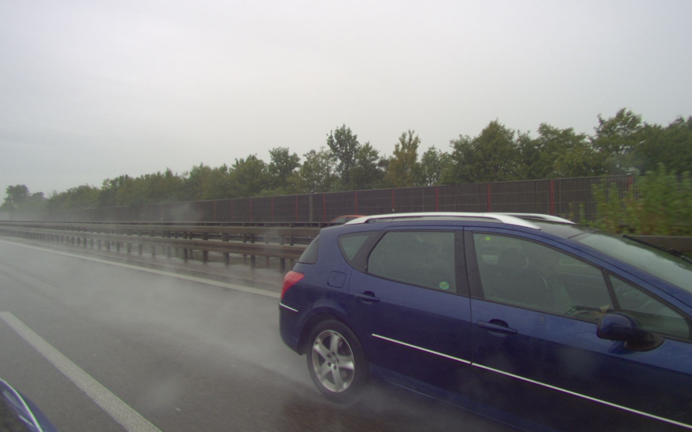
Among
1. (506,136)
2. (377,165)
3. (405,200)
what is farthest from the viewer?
(377,165)

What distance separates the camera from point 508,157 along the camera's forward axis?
28931 mm

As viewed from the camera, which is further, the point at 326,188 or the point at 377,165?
the point at 326,188

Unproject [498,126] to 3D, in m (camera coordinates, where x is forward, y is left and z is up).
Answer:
(30.35, -11.60, 6.62)

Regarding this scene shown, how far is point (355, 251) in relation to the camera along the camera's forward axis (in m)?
4.37

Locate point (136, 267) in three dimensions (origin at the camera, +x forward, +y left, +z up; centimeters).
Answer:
(1197, 625, -149)

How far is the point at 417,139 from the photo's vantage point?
37071mm

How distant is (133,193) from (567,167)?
67.7 m

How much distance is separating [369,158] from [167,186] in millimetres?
40680

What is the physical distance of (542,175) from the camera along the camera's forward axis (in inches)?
1116

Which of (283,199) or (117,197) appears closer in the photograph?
(283,199)

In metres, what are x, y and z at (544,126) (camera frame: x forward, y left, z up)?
(29.99, -14.89, 6.56)

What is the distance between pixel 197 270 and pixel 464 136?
23.4 m

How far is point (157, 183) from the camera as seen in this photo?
68.2m

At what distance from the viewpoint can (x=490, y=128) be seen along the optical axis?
3043 cm

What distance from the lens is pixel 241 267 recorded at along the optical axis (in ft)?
37.7

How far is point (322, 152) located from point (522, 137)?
20.9m

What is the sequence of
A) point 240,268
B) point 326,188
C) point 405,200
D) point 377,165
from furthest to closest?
point 326,188
point 377,165
point 405,200
point 240,268

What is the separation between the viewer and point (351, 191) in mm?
39604

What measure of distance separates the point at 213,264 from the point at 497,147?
76.8 ft

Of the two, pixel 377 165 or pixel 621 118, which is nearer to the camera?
pixel 621 118

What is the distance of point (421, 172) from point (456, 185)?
6430mm

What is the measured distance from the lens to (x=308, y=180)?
43.5 meters
